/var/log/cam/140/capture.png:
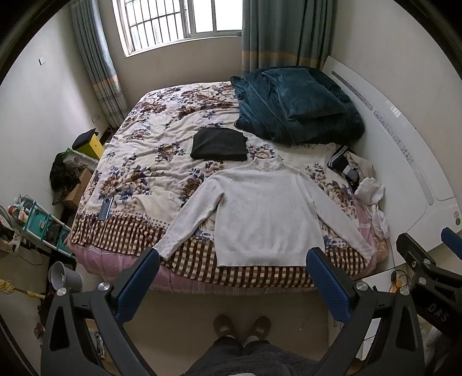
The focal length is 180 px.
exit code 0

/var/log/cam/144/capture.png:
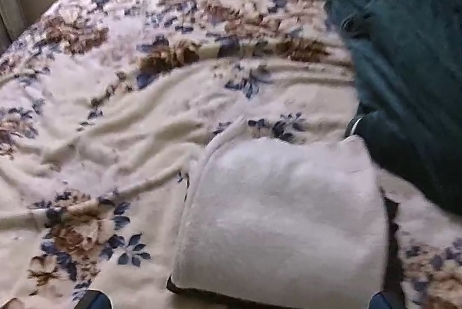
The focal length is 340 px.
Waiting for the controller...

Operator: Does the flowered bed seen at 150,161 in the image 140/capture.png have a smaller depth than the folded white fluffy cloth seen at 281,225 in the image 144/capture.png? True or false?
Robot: False
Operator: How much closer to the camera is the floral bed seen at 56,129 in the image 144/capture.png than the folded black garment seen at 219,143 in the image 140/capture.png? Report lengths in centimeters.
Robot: 37.8 centimetres
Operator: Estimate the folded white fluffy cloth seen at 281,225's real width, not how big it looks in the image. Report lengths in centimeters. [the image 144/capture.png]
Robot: 25.5 centimetres
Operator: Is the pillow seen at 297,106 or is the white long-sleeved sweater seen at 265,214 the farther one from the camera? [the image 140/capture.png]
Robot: The pillow
